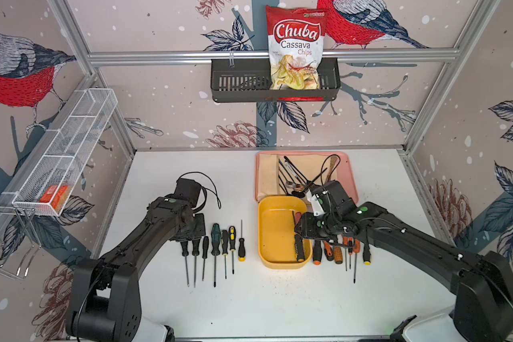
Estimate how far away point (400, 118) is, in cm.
120.3
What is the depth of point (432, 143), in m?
1.162
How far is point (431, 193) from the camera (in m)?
1.138
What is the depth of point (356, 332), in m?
0.787
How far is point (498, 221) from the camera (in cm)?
82.7
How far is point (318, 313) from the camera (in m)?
0.826
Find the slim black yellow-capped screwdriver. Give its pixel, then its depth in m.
(242, 258), 0.907 m
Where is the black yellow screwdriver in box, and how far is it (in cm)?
(225, 251), 93.0 cm
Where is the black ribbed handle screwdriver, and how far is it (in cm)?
(204, 255), 92.1 cm
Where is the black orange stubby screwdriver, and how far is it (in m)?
(317, 253), 0.909 m
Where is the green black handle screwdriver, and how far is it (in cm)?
(215, 252), 91.7 cm
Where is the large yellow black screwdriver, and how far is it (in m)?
(233, 246), 0.943 m
